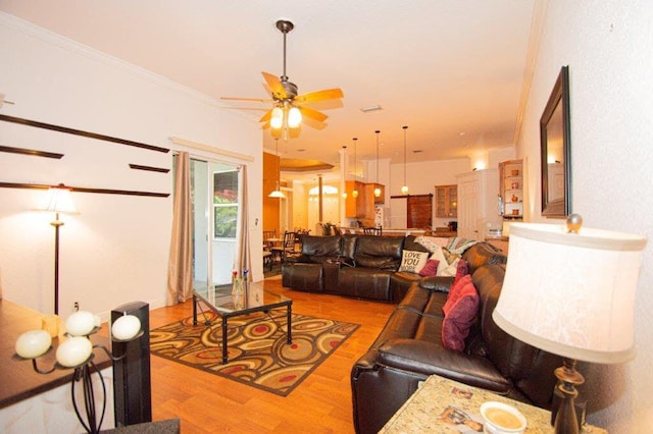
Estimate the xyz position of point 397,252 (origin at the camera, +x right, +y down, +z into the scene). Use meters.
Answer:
(1.14, 0.57, 4.89)

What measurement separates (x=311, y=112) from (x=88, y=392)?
305cm

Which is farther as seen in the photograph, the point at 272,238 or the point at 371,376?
the point at 272,238

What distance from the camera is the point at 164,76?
13.6 ft

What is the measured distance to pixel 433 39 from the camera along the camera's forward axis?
10.7ft

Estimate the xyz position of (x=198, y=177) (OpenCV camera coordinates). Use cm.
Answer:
(-228, -70, 539)

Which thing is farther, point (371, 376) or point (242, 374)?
point (242, 374)

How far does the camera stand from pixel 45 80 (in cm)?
314

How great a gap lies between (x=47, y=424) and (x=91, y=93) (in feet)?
12.2

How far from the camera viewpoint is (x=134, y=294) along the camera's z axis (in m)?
3.93

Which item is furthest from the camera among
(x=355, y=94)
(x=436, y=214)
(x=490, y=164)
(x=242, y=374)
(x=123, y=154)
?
(x=436, y=214)

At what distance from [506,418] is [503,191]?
6150mm

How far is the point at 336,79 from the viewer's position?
4188 mm

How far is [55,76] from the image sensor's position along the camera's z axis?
3.21m

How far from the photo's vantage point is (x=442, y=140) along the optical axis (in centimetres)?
734

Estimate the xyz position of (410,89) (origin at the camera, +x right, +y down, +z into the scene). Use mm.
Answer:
(1248, -1899, 4488)

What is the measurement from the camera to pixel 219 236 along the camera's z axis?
221 inches

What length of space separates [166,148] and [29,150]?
4.92ft

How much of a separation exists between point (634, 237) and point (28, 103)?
14.7 ft

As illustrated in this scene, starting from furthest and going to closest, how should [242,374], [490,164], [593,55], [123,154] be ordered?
[490,164]
[123,154]
[242,374]
[593,55]

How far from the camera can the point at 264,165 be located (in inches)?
301

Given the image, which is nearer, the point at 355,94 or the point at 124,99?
the point at 124,99

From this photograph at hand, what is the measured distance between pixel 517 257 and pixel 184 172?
4.59m
